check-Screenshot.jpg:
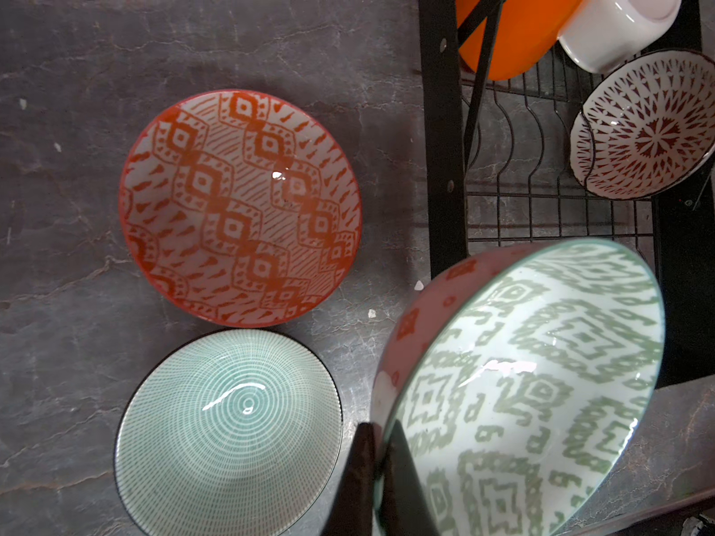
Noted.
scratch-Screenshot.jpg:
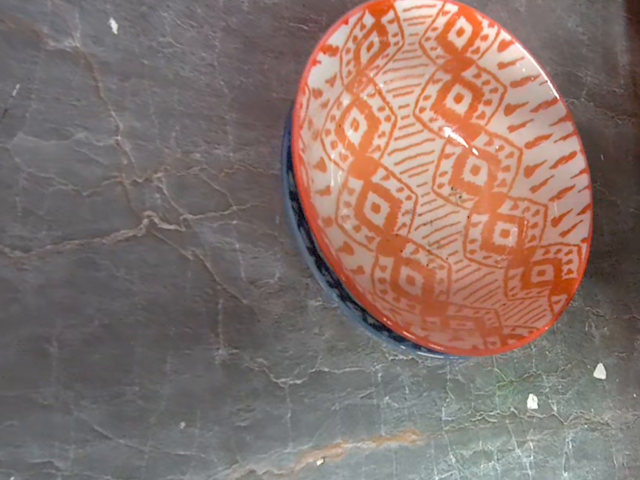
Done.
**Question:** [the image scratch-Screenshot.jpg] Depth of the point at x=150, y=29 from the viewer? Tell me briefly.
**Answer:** Roughly 0.230 m from the viewpoint.

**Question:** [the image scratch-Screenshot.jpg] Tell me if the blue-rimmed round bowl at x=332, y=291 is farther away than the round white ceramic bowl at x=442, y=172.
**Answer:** no

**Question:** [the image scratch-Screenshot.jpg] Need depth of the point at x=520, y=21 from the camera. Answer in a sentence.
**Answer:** I'd estimate 0.281 m.

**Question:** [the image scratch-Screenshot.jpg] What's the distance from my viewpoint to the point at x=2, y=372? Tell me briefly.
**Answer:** 0.191 m.

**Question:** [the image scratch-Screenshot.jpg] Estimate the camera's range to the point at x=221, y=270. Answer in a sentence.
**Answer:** It's 0.212 m away.

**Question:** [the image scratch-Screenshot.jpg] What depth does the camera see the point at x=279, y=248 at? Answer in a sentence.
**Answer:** Its depth is about 0.219 m.

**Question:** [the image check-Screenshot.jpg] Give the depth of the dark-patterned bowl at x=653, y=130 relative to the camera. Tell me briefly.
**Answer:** Maybe 0.264 m.

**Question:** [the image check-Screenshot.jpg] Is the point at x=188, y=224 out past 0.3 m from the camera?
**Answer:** no

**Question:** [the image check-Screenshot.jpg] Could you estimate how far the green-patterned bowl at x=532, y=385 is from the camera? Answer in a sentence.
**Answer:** I'd say 0.134 m.

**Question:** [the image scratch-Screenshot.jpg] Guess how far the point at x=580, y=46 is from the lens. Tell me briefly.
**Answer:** Roughly 0.289 m.

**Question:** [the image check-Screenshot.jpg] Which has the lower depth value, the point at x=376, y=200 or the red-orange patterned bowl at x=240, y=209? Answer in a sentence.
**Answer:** That would be the red-orange patterned bowl at x=240, y=209.

